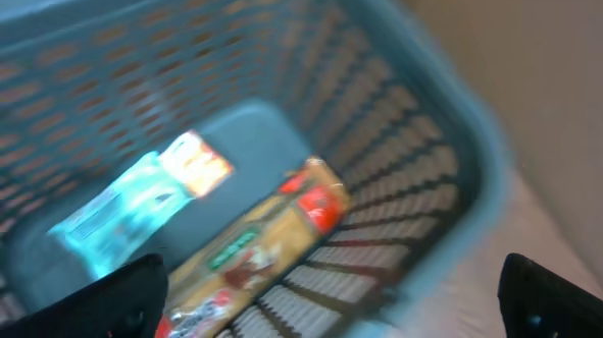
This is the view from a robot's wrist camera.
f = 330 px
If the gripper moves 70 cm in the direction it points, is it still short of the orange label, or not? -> No
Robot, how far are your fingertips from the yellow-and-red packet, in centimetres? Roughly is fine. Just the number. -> 32
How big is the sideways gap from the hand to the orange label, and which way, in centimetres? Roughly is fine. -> 16 to the left
